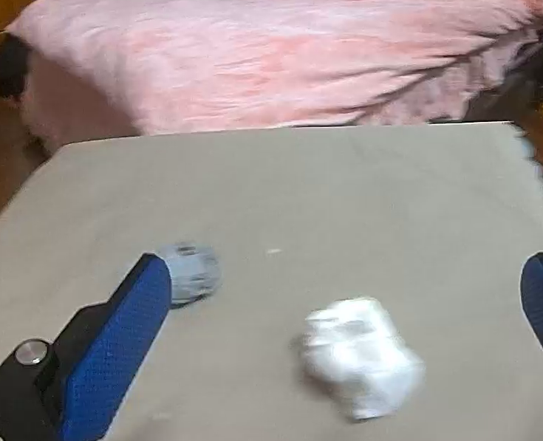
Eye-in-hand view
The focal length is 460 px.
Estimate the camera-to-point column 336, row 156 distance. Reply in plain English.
About 47.0 cm.

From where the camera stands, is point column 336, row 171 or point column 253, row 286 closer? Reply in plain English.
Going with point column 253, row 286.

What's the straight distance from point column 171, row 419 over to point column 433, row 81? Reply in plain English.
Close to 90.5 cm.

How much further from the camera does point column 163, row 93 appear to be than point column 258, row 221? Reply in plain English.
My estimate is 26.5 cm.

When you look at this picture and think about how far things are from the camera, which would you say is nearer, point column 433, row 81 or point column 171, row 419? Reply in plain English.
Going with point column 171, row 419.

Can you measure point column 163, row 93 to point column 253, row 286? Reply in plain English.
It's about 43.1 cm.

